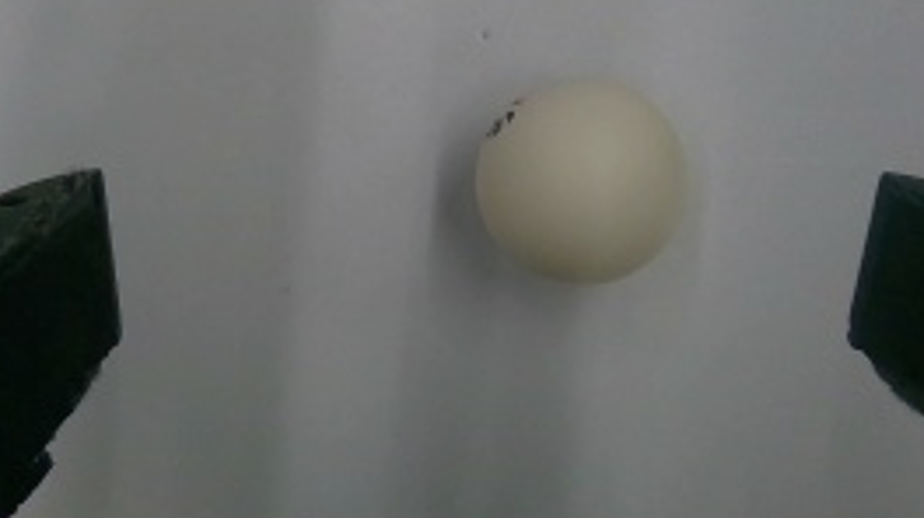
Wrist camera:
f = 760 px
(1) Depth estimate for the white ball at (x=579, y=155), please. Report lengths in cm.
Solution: It's 13.7 centimetres away.
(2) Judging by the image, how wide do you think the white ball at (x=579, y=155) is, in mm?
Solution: I'd put it at 38 millimetres.
